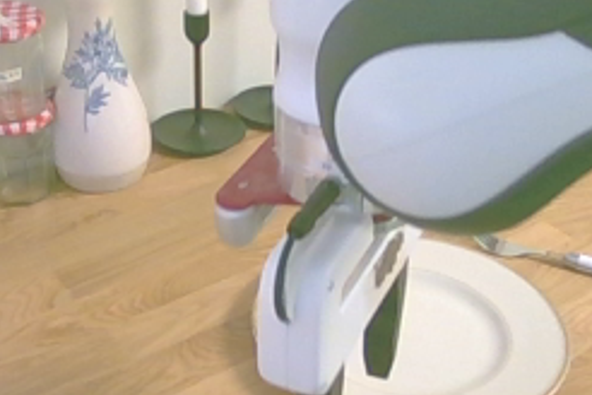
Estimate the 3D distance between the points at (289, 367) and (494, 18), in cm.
21.8
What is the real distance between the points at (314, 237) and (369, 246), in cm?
5.7
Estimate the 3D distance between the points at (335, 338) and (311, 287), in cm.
4.6
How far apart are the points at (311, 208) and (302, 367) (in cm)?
7.9
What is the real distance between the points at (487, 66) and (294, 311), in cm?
17.8
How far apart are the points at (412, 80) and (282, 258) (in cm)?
13.7
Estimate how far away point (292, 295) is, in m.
0.45
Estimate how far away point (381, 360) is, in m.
0.63
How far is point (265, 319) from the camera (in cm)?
46.7
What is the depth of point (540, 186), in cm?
32.1
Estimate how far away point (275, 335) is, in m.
0.47
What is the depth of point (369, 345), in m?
0.63
